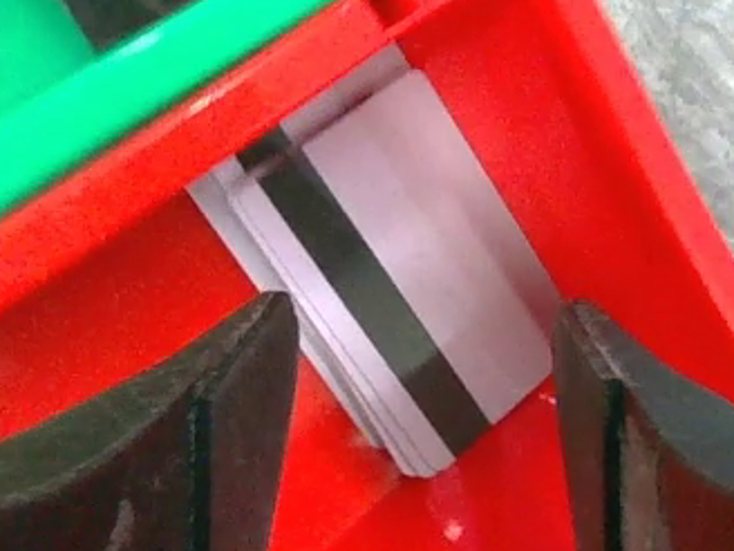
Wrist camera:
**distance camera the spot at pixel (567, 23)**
About 5.8 inches.

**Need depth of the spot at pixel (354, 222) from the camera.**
About 8.3 inches.

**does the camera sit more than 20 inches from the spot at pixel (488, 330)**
No.

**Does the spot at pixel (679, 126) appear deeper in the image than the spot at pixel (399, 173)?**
Yes.

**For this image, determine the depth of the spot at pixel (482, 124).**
About 8.0 inches.

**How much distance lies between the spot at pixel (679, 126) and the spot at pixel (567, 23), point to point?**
About 4.7 inches.

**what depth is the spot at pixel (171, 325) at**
About 8.2 inches.

